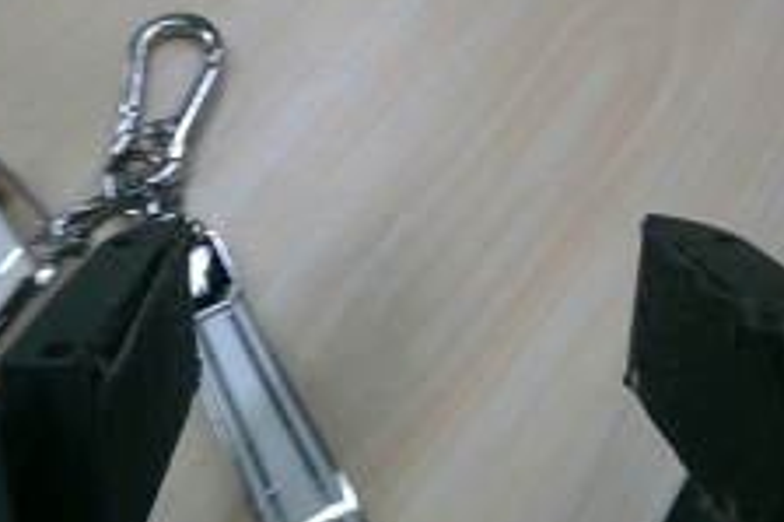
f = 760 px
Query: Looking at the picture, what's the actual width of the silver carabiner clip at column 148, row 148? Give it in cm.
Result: 1.7 centimetres.
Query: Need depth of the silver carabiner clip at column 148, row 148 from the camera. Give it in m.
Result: 0.167 metres.
